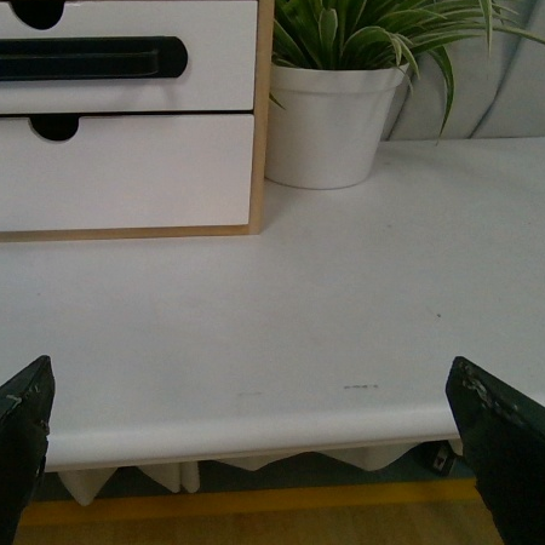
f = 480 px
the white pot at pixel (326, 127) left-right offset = 5 inches right
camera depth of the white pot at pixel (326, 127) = 20 inches
